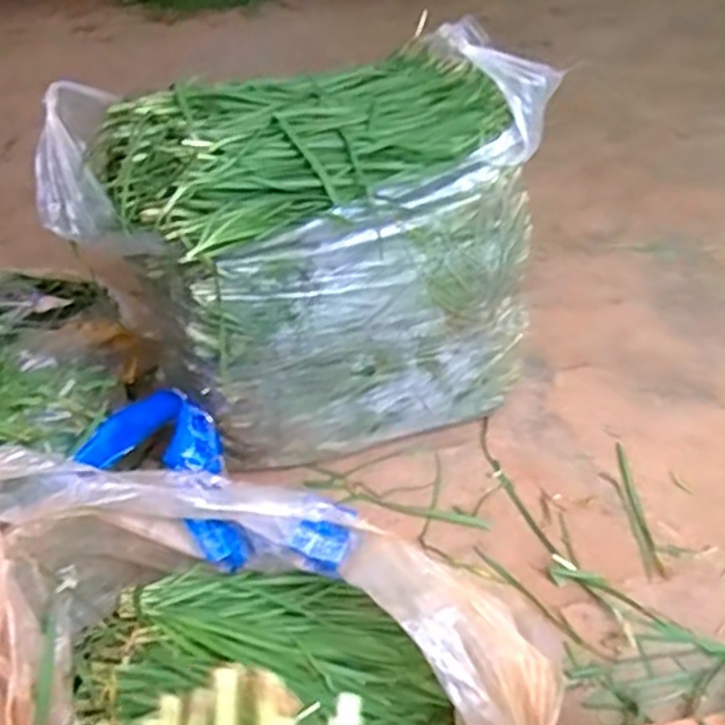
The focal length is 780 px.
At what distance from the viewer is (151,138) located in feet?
2.69

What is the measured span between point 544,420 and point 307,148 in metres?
0.60

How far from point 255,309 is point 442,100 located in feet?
1.08

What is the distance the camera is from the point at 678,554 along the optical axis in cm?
99.7

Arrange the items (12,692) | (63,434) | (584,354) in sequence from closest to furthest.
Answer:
1. (12,692)
2. (63,434)
3. (584,354)

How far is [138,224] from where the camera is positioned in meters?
0.80

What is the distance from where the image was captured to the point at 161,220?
0.78 meters

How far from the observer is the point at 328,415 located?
1017 mm

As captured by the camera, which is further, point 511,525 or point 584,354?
point 584,354

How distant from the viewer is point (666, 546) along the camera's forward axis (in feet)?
3.32

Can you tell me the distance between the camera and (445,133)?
0.87 metres

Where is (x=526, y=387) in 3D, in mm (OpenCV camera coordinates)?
(266, 40, 1258)

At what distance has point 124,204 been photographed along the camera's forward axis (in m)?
0.82

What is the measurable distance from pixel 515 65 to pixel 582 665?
683 millimetres

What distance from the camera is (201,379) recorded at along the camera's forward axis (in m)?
0.94

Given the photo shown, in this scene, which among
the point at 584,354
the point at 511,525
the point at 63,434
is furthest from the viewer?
the point at 584,354

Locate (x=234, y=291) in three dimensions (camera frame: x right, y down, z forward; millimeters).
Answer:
(-139, -78, 846)

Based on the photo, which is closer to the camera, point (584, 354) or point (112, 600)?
point (112, 600)

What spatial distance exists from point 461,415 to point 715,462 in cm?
37.2

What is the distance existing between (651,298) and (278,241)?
0.90 meters

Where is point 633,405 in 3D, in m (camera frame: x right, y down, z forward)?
(0.428, 0.068, 1.230)

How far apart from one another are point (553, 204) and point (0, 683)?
1425mm
